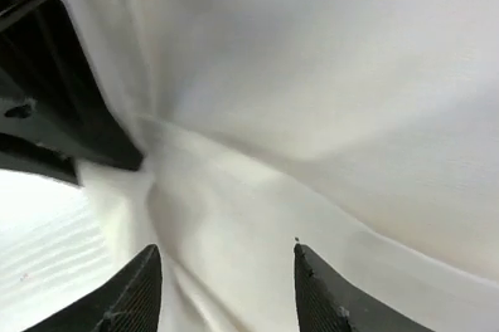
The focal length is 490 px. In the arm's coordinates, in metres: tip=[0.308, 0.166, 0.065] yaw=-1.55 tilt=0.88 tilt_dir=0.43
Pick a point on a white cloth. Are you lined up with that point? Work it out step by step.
White cloth: pixel (381, 78)
Spot straight below the gripper: (289, 233)
Error right in the picture ≈ 0.035 m
Error up in the picture ≈ 0.060 m
Picture right, in the arm's axes = (cos(yaw), sin(yaw)) = (cos(-1.55), sin(-1.55)) = (0.021, -1.000)
Picture up, in the arm's axes = (-sin(yaw), cos(yaw)) = (1.000, 0.021)
Move = error right · picture right + error up · picture up = 0.035 · (0.021, -1.000) + 0.060 · (1.000, 0.021) = (0.061, -0.034) m
New position = tip + move = (0.308, 0.166) + (0.061, -0.034) = (0.369, 0.132) m
Length of the move = √(0.061² + (-0.034)²) = 0.070 m
Lined up (within 0.02 m)? 0.070 ≥ 0.02, so no
